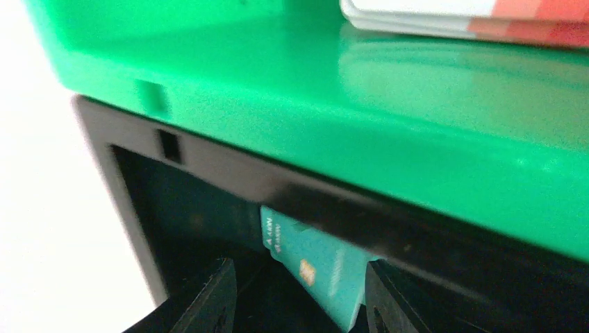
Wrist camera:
1. Which one is deeper in the image, the point at x=122, y=177 or the point at x=442, y=207? Reply in plain English.
Of the point at x=442, y=207 and the point at x=122, y=177, the camera is farther from the point at x=122, y=177.
2. What's the z-distance of the point at x=230, y=44 from the camera? Reply in plain English.
The z-distance from the camera to the point at x=230, y=44 is 0.066 m.
3. Need the farther of the point at x=40, y=67 and the point at x=236, y=249 from the camera. Reply in plain English.
Of the point at x=40, y=67 and the point at x=236, y=249, the one farther from the camera is the point at x=40, y=67.
4. camera distance: the point at x=76, y=84 less than the point at x=278, y=318? Answer yes or no.
Yes
